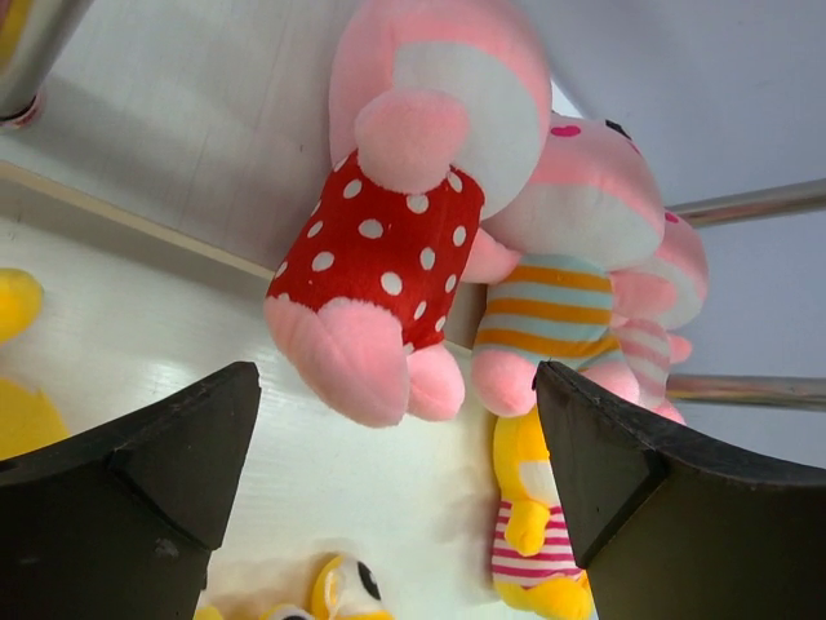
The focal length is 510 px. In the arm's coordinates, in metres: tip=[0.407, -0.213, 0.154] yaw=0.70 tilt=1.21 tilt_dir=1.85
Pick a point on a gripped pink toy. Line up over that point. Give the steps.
Gripped pink toy: pixel (440, 83)
Going straight down, the gripper lands at: (382, 372)
Error right in the image ≈ 0.019 m
Error up in the image ≈ 0.100 m
Image right, in the arm's axes = (cos(yaw), sin(yaw)) = (cos(0.70), sin(0.70)) = (0.765, 0.644)
Image up, in the arm's axes = (-sin(yaw), cos(yaw)) = (-0.644, 0.765)
Move = error right × image right + error up × image up = 0.019 × (0.765, 0.644) + 0.100 × (-0.644, 0.765) = (-0.050, 0.089) m
New position = tip + move = (0.407, -0.213) + (-0.050, 0.089) = (0.357, -0.124) m
Distance to move = √((-0.050)² + 0.089²) = 0.102 m
Lined up already (within 0.02 m)? 0.102 ≥ 0.02, so no
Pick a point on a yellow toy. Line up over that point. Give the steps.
Yellow toy: pixel (537, 578)
Going straight down, the gripper lands at: (382, 372)
Error right in the image ≈ 0.235 m
Error up in the image ≈ -0.143 m
Image right, in the arm's axes = (cos(yaw), sin(yaw)) = (cos(0.70), sin(0.70)) = (0.765, 0.644)
Image up, in the arm's axes = (-sin(yaw), cos(yaw)) = (-0.644, 0.765)
Move = error right × image right + error up × image up = 0.235 × (0.765, 0.644) + (-0.143) × (-0.644, 0.765) = (0.272, 0.042) m
New position = tip + move = (0.407, -0.213) + (0.272, 0.042) = (0.679, -0.171) m
Distance to move = √(0.272² + 0.042²) = 0.275 m
Lined up already (within 0.02 m)? 0.275 ≥ 0.02, so no
